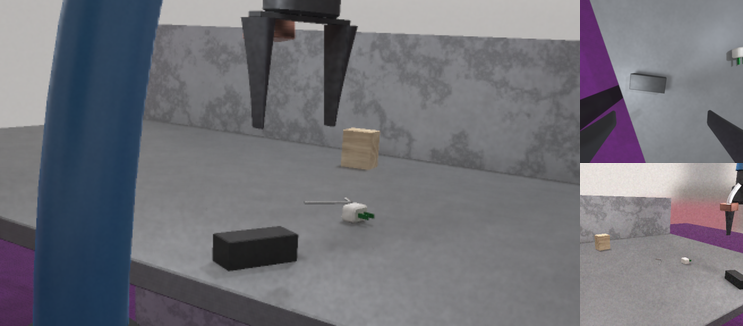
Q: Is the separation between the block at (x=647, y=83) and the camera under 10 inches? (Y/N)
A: Y
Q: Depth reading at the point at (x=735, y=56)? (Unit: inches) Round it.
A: 8 inches
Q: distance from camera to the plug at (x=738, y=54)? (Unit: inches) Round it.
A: 8 inches
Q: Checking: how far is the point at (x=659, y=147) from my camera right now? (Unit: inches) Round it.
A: 10 inches
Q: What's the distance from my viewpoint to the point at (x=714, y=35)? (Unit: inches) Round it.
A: 9 inches
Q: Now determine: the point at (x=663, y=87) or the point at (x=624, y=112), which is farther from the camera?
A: the point at (x=624, y=112)
